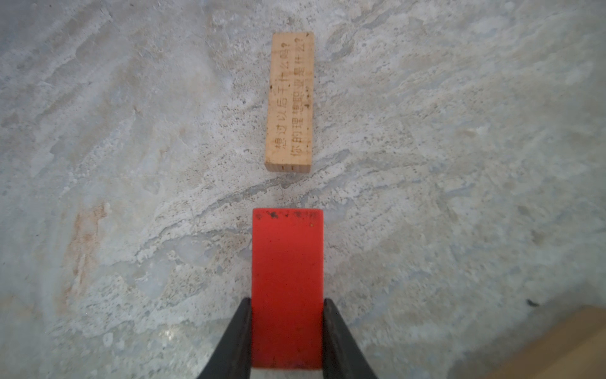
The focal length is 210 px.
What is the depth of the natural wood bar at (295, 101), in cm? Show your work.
Real span ≈ 2.5 cm
Edge pixels: (268, 101), (313, 102)
Span in the image = √((313 - 268)² + (102 - 101)²) = 45 px
Depth = focal length · real span / span in the image = 210 · 2.5 / 45 = 11.7 cm
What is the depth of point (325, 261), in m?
0.115
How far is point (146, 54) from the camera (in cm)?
14.5
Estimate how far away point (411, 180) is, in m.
0.122
